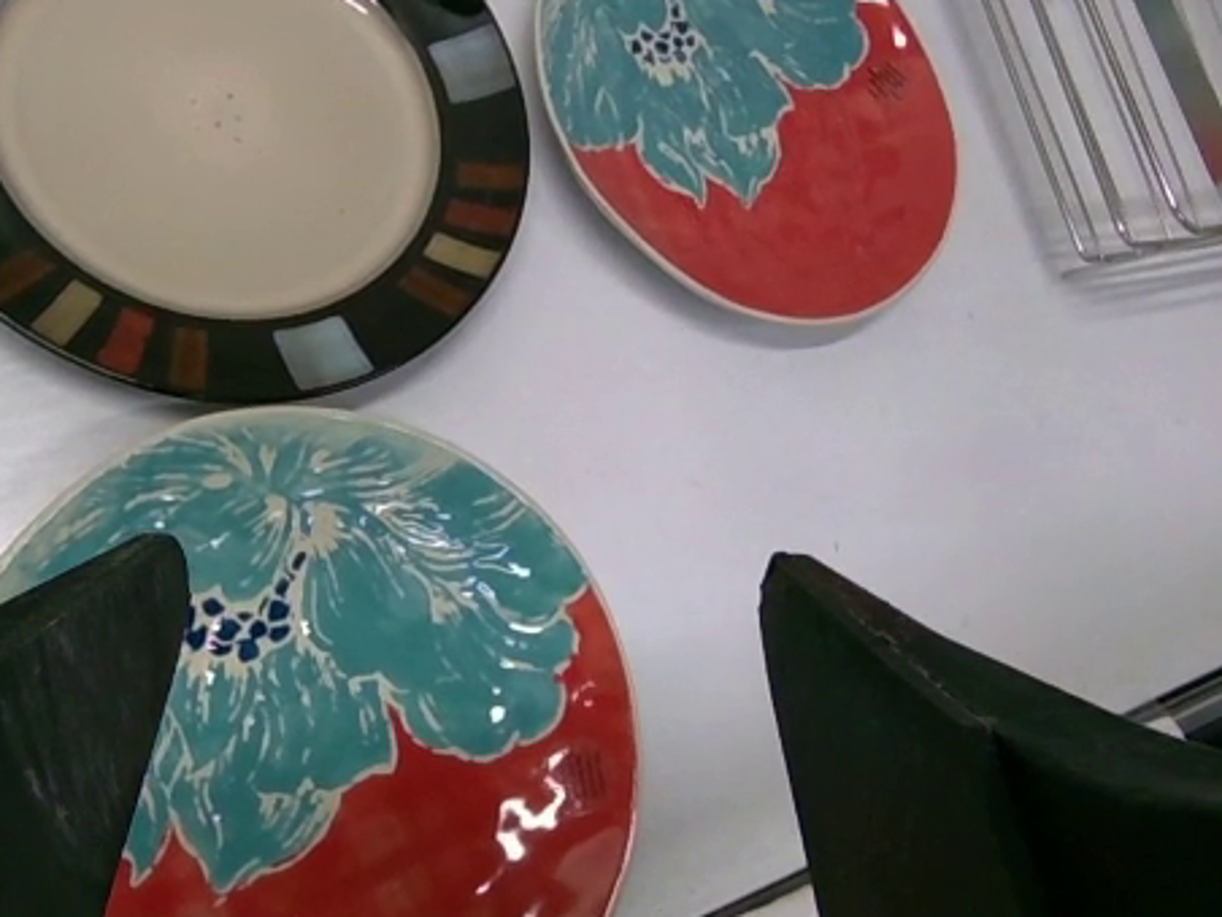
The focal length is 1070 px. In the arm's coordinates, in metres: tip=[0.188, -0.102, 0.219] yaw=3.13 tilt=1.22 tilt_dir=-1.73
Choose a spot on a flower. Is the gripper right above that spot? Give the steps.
Flower: at (693, 1)
Where the gripper would land: (240, 679)
Error right in the image ≈ 0.171 m
Error up in the image ≈ 0.305 m
Image right, in the arm's axes = (cos(yaw), sin(yaw)) = (cos(3.13), sin(3.13)) = (-1.000, 0.012)
Image up, in the arm's axes = (-sin(yaw), cos(yaw)) = (-0.012, -1.000)
Move = error right × image right + error up × image up = 0.171 × (-1.000, 0.012) + 0.305 × (-0.012, -1.000) = (-0.175, -0.303) m
New position = tip + move = (0.188, -0.102) + (-0.175, -0.303) = (0.013, -0.405) m
Length of the move = √((-0.175)² + (-0.303)²) = 0.350 m
Lined up (within 0.02 m)? 0.350 ≥ 0.02, so no
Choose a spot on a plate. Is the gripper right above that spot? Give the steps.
Plate: at (190, 98)
Where the gripper would land: (240, 679)
Error right in the image ≈ -0.035 m
Error up in the image ≈ 0.198 m
Image right, in the arm's axes = (cos(yaw), sin(yaw)) = (cos(3.13), sin(3.13)) = (-1.000, 0.012)
Image up, in the arm's axes = (-sin(yaw), cos(yaw)) = (-0.012, -1.000)
Move = error right × image right + error up × image up = -0.035 × (-1.000, 0.012) + 0.198 × (-0.012, -1.000) = (0.033, -0.198) m
New position = tip + move = (0.188, -0.102) + (0.033, -0.198) = (0.221, -0.300) m
Length of the move = √(0.033² + (-0.198)²) = 0.201 m
Lined up (within 0.02 m)? 0.201 ≥ 0.02, so no
